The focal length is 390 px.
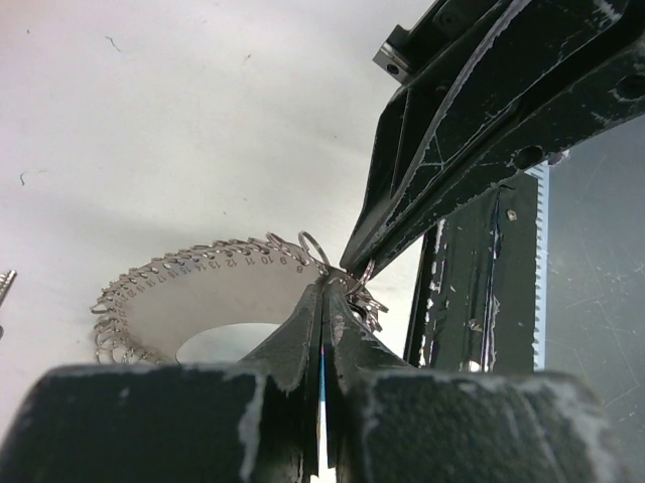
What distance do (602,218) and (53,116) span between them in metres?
0.543

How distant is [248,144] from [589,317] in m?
0.371

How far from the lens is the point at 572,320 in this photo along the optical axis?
1.261ft

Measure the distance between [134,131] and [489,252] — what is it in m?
0.328

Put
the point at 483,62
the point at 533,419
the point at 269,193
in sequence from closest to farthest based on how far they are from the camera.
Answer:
1. the point at 533,419
2. the point at 483,62
3. the point at 269,193

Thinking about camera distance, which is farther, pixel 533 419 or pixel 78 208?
pixel 78 208

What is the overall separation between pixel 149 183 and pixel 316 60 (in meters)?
0.204

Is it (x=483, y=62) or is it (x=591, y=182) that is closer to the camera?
(x=483, y=62)

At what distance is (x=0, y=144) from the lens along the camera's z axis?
0.269 metres

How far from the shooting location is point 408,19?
0.452 m

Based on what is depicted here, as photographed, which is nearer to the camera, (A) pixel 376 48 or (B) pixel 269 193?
(B) pixel 269 193

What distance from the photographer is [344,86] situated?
387 mm

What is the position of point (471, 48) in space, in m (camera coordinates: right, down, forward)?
(0.049, -0.066, 0.133)

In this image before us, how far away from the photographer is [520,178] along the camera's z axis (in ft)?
1.377

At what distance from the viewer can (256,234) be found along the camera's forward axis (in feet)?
1.013

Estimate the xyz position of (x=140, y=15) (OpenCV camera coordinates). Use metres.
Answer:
(-0.163, -0.195, 0.337)

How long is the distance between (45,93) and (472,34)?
307 millimetres

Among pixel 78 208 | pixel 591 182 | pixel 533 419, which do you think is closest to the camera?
pixel 533 419

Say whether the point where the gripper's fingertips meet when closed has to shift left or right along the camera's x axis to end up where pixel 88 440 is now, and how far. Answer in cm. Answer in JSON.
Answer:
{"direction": "left", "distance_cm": 1.6}

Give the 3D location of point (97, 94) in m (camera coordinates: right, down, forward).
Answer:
(-0.180, -0.114, 0.302)

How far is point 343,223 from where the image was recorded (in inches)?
13.33

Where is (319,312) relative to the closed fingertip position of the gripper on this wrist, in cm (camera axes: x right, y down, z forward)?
(0.0, 0.1, -3.7)

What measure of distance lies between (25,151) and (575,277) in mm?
497

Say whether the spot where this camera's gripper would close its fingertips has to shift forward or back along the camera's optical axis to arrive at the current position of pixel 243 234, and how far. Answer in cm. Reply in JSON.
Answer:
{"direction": "forward", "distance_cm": 15.6}

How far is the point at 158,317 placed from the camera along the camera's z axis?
24.0 cm

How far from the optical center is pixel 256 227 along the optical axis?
0.310 metres

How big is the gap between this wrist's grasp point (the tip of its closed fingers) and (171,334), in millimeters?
148
